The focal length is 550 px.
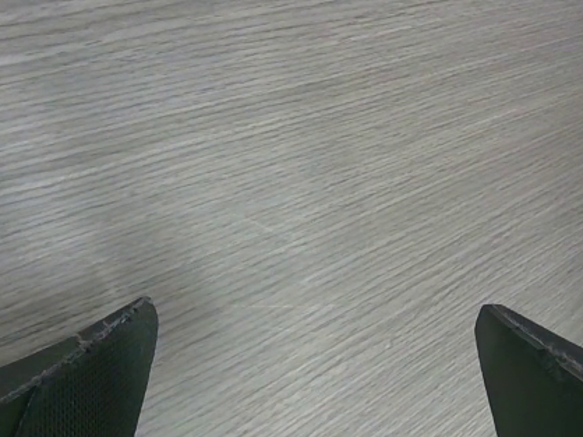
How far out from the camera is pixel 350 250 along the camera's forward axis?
23.4 cm

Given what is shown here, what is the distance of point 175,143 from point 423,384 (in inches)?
6.21

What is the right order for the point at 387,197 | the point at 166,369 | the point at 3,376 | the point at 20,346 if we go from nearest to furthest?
1. the point at 3,376
2. the point at 20,346
3. the point at 166,369
4. the point at 387,197

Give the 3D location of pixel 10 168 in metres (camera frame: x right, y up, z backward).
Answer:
(-0.083, 0.015, -0.170)

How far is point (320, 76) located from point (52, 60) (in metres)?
0.10

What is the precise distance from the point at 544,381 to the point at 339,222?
0.14 metres

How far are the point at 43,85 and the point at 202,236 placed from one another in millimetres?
69

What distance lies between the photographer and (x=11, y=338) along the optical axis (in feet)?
0.55

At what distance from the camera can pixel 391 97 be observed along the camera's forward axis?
24.8cm

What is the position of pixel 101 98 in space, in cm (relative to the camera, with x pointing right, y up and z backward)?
(-6.1, 3.9, -18.4)

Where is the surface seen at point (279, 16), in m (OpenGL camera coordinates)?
(-0.004, 0.079, -0.219)

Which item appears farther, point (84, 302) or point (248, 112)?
point (248, 112)

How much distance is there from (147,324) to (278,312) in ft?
0.26

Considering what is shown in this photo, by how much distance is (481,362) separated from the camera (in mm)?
139

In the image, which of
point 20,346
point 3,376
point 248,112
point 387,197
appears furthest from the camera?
point 387,197

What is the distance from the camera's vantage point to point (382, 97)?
9.67 inches

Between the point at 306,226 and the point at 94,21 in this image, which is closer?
the point at 94,21

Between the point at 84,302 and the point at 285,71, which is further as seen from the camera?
the point at 285,71

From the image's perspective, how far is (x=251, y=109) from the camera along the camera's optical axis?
0.695ft

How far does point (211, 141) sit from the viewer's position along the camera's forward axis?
203 mm

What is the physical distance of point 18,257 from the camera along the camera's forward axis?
0.17 metres

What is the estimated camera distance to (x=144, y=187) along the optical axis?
190mm

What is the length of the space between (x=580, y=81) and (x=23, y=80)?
1.007 ft
